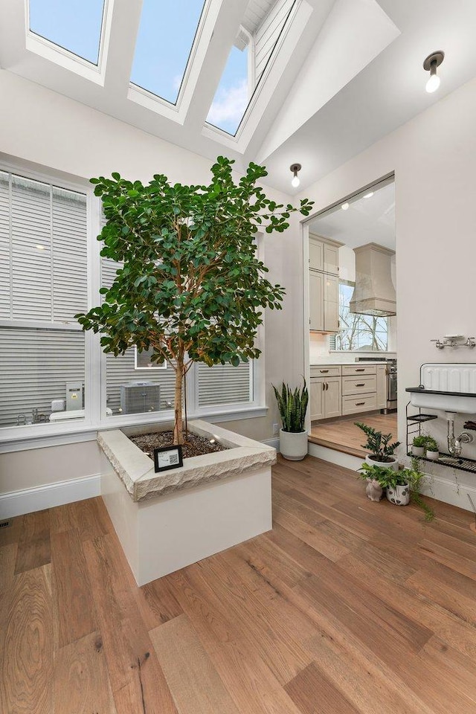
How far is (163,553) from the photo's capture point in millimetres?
1422

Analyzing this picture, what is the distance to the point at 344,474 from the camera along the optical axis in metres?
2.66

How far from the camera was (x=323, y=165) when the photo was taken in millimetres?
2889

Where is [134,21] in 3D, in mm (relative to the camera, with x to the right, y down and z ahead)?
(-690, -2244, 2006)

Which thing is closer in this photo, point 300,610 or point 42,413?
point 300,610

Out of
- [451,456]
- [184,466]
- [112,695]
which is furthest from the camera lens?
[451,456]

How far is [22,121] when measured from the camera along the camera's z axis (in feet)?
6.63

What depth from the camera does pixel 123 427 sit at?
92.4 inches

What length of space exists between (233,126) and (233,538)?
11.3 feet

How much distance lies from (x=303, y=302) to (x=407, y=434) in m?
1.66

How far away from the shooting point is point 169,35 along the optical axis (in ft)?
7.48

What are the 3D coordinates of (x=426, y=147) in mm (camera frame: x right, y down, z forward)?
(1404, -1559, 2230)

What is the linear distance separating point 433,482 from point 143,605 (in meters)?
2.07

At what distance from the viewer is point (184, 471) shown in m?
1.45

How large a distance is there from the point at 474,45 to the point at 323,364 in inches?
116

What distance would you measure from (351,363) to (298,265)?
1808mm

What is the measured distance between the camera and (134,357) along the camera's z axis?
248cm

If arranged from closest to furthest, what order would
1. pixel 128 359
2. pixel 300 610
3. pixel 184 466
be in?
pixel 300 610 < pixel 184 466 < pixel 128 359

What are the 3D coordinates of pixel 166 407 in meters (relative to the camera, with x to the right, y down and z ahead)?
(-0.63, 0.44, 2.62)

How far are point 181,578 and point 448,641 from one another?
107 centimetres

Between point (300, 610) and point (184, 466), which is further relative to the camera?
point (184, 466)

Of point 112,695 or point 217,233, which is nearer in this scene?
point 112,695

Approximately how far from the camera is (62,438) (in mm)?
2133
